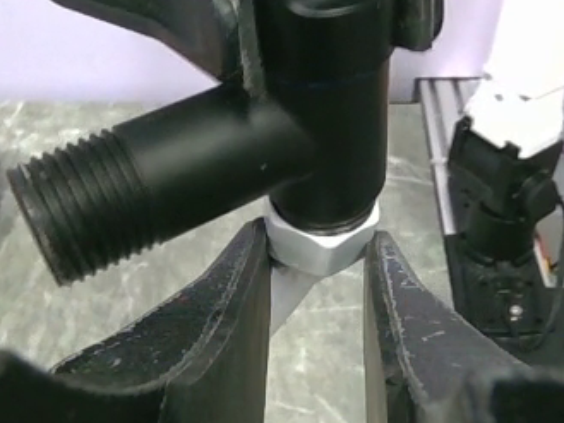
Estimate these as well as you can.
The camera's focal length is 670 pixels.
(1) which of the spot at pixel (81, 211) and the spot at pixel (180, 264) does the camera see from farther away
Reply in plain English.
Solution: The more distant is the spot at pixel (180, 264).
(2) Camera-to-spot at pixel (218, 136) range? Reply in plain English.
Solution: The depth is 10.1 centimetres.
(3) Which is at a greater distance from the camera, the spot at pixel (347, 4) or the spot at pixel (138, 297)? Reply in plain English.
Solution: I think the spot at pixel (138, 297).
